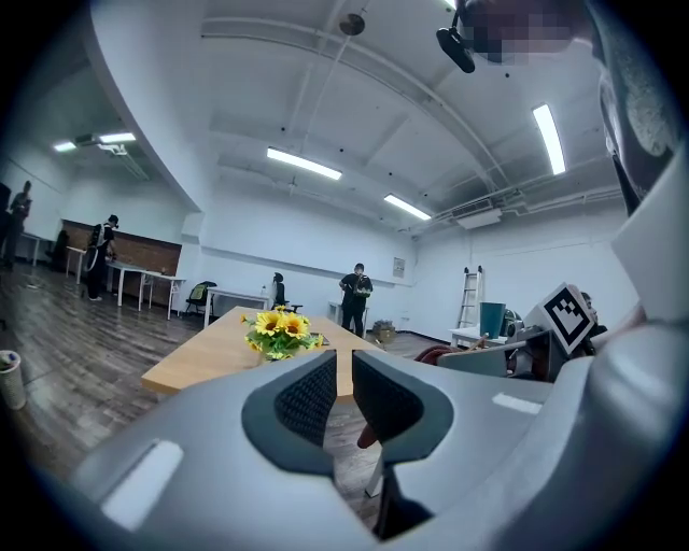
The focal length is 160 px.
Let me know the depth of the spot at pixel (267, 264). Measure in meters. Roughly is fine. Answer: Relative to the camera, the spot at pixel (267, 264) sits at a depth of 3.3 m.
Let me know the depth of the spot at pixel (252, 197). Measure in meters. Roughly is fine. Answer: Relative to the camera, the spot at pixel (252, 197) sits at a depth of 3.1 m.
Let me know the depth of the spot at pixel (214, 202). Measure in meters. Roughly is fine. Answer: Relative to the camera, the spot at pixel (214, 202) sits at a depth of 2.7 m.
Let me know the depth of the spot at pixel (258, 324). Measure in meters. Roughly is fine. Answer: Relative to the camera, the spot at pixel (258, 324) sits at a depth of 0.4 m.
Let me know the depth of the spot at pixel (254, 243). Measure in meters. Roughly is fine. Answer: Relative to the camera, the spot at pixel (254, 243) sits at a depth of 3.1 m.
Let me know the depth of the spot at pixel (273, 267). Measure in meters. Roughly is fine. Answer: Relative to the camera, the spot at pixel (273, 267) sits at a depth of 3.4 m.
